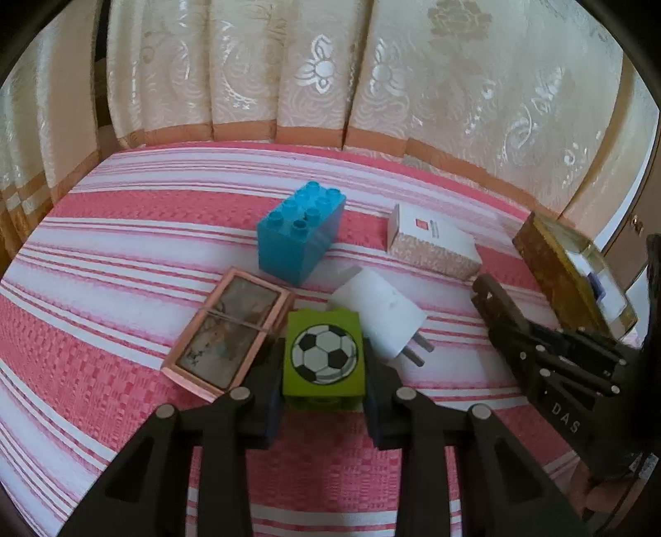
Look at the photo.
How far from the camera would you say the spot at pixel (174, 260) is?
[A] 321 millimetres
[B] 157 millimetres
[C] 225 millimetres
B
Nearer to camera: the spot at pixel (255, 198), or the spot at pixel (450, 480)?
[A] the spot at pixel (255, 198)
[B] the spot at pixel (450, 480)
B
distance from the spot at pixel (130, 305) to the spot at pixel (255, 198)?
[A] 1495 millimetres
[B] 313 millimetres
[C] 684 millimetres
[D] 143 millimetres
D
camera to the spot at pixel (155, 274) distance pls
[A] 637 millimetres
[B] 1327 millimetres
[C] 147 millimetres
[D] 306 millimetres
C
For this image, is the camera closer to the spot at pixel (279, 134) or not, when compared with the spot at pixel (130, 305)?
[A] Yes
[B] No
B
What depth would a depth sensor at the camera report for the spot at pixel (476, 343)?
[A] 226 millimetres
[B] 152 millimetres
B
Calculate the distance from the spot at pixel (155, 274) to the spot at pixel (279, 134).
[A] 265 millimetres
[B] 519 millimetres
A
